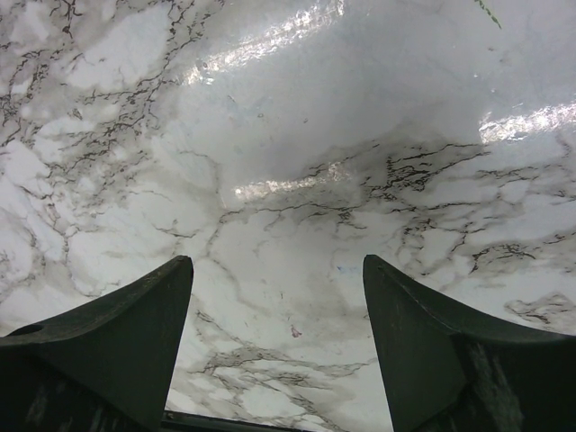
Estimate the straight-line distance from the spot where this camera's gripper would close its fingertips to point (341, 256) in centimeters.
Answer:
4.9

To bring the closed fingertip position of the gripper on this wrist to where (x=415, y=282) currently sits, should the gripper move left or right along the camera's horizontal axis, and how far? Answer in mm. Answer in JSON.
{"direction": "right", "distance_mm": 45}

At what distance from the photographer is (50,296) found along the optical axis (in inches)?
12.22

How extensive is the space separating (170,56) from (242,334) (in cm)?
17.8

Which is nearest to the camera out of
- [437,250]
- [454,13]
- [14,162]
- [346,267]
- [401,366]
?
[401,366]

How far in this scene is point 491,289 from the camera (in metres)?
0.166

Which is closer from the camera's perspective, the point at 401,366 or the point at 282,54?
the point at 401,366

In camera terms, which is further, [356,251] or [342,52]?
[356,251]

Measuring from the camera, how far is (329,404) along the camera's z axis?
25.4 centimetres

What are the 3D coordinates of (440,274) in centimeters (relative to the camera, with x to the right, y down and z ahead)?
(7.3, 2.8, 17.1)

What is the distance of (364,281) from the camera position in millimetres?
148

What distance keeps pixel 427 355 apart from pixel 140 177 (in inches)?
7.08

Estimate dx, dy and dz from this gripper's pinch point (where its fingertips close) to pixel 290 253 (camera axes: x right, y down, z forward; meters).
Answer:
(0.006, 0.000, 0.046)

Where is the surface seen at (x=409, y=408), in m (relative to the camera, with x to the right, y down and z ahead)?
(0.032, 0.051, 0.093)

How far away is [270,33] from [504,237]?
0.131m

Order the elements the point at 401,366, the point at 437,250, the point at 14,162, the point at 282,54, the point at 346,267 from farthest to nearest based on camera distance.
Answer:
the point at 14,162
the point at 346,267
the point at 437,250
the point at 282,54
the point at 401,366

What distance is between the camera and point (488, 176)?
142 mm

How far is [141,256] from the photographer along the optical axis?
24.0 cm

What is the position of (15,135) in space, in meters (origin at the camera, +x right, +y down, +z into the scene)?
(-0.175, -0.052, 0.222)

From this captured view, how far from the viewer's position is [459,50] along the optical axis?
124 mm

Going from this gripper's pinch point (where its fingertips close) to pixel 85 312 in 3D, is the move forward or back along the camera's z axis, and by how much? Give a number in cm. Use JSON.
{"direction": "back", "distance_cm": 6.2}

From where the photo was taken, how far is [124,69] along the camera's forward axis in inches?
6.79

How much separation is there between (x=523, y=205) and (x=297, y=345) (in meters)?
0.155

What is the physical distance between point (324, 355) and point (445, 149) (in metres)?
0.151

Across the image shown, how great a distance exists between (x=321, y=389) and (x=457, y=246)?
0.489 ft

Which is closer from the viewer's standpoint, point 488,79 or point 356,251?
point 488,79

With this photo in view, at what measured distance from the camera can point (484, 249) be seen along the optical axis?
0.157 meters
